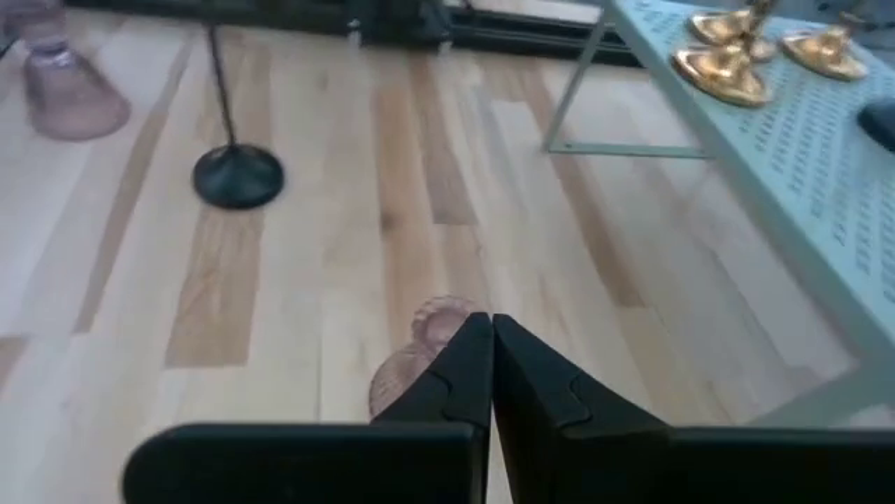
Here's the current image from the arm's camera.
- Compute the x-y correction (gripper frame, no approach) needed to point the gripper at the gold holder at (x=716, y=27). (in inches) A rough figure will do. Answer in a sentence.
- The gripper should go 7 inches to the right and 4 inches up.
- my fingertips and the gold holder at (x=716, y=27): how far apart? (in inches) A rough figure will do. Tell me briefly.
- The gap is 13 inches.
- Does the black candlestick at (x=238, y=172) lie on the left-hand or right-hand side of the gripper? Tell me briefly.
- Left for the black candlestick at (x=238, y=172).
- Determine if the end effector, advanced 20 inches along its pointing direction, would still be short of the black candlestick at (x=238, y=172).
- no
